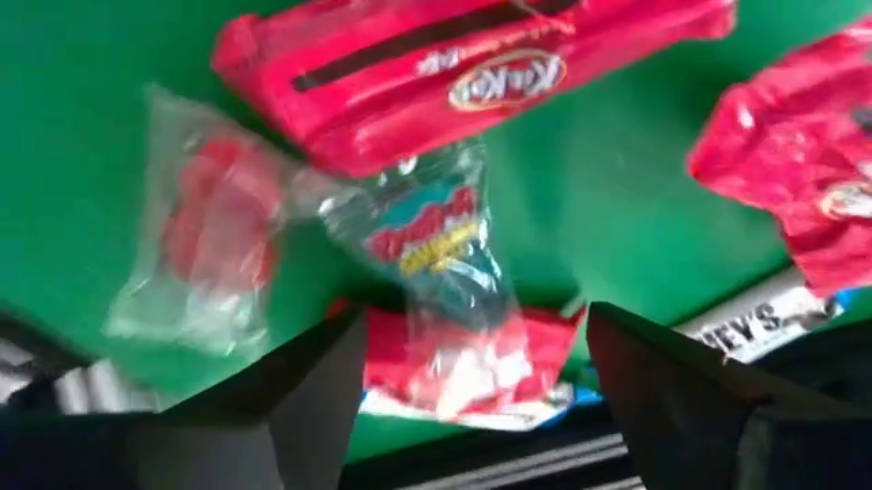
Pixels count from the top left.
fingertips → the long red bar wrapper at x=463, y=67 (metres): 0.06
